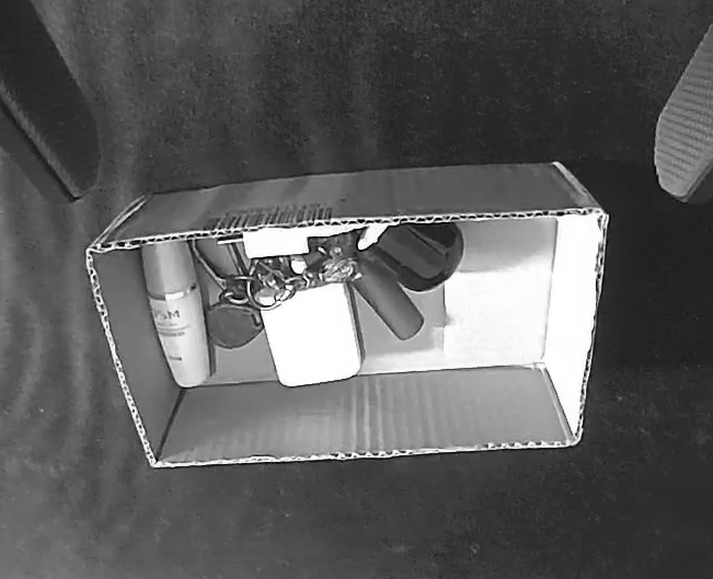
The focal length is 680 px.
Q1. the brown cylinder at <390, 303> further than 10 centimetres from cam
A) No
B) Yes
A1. B) Yes

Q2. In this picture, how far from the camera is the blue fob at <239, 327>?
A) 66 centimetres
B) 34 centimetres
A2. B) 34 centimetres

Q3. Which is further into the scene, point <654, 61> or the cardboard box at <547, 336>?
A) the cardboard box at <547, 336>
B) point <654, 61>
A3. A) the cardboard box at <547, 336>

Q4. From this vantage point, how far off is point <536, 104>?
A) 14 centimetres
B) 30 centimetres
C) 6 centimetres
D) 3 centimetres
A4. B) 30 centimetres

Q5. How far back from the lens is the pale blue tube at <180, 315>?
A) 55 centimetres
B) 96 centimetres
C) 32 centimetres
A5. C) 32 centimetres

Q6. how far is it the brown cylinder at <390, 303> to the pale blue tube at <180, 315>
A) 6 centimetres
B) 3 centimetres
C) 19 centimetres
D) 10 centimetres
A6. D) 10 centimetres

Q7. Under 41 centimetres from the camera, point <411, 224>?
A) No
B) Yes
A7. B) Yes

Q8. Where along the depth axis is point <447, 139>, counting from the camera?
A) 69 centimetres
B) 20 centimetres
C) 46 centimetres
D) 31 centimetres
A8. D) 31 centimetres

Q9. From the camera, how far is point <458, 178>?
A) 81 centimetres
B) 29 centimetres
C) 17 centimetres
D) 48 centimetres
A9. B) 29 centimetres

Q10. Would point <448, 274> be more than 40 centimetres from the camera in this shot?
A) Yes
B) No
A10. B) No

